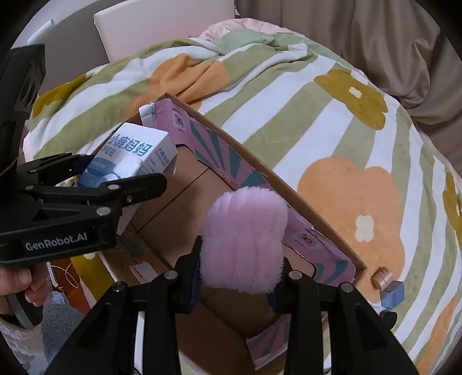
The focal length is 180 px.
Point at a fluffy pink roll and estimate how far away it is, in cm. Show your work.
Position in the image: (246, 223)
Endpoints: (202, 234), (281, 243)
Size in the image = sqrt((281 - 202)^2 + (243 - 234)^2) = 80 px
Actual size ≈ 3.8 cm
Depth = focal length * actual size / size in the image = 180 * 3.8 / 80 = 8.6 cm
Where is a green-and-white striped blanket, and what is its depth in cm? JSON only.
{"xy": [339, 140], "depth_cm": 29.3}
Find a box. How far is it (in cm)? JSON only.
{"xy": [137, 150], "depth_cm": 11.8}
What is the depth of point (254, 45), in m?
0.37
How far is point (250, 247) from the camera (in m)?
0.07
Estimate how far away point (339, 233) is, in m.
0.23
